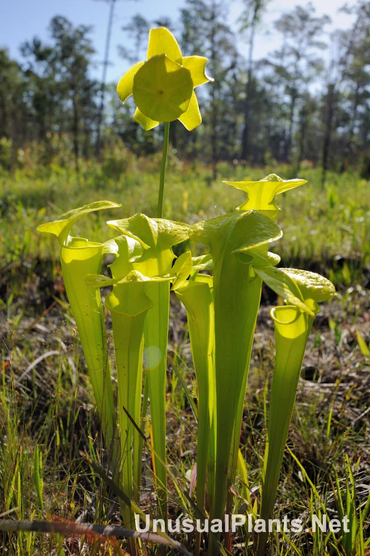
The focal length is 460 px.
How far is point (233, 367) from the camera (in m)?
0.693
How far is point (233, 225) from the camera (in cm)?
65.4
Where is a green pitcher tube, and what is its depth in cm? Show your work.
Location: (128, 374)
Edges: (128, 283), (128, 527)
Size in pixels = 527 - 283 = 244 px
Actual size ~ 38.7 cm
Depth = focal length * actual size / size in pixels = 460 * 38.7 / 244 = 73.0 cm
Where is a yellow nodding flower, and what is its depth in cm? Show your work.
Location: (165, 83)
Edges: (164, 120), (165, 28)
Size in pixels = sqrt((165 - 164)**2 + (120 - 28)**2) = 92 px
Actual size ~ 14.3 cm
Depth = focal length * actual size / size in pixels = 460 * 14.3 / 92 = 71.5 cm
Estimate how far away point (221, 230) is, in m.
0.659
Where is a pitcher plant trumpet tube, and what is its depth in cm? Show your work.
Location: (231, 323)
Edges: (219, 517), (238, 213)
Size in pixels = sqrt((238 - 219)**2 + (517 - 213)**2) = 305 px
Actual size ~ 45.1 cm
Depth = focal length * actual size / size in pixels = 460 * 45.1 / 305 = 68.0 cm
